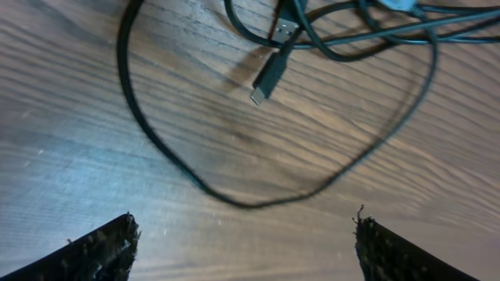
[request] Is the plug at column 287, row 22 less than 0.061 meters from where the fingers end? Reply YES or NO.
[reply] NO
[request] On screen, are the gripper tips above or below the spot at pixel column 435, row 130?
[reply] below
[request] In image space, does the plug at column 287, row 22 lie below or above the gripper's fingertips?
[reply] above
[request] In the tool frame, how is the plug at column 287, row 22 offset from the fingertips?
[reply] right by 0.023 meters / up by 0.069 meters / forward by 0.098 meters
